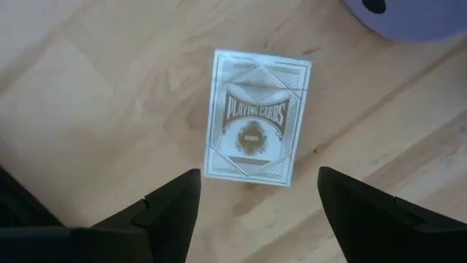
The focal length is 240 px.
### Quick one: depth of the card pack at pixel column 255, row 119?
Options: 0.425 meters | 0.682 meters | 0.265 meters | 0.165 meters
0.165 meters

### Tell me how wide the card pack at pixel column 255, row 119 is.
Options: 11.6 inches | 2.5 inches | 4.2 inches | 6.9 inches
2.5 inches

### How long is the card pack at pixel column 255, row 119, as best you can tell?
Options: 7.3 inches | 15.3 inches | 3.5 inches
3.5 inches

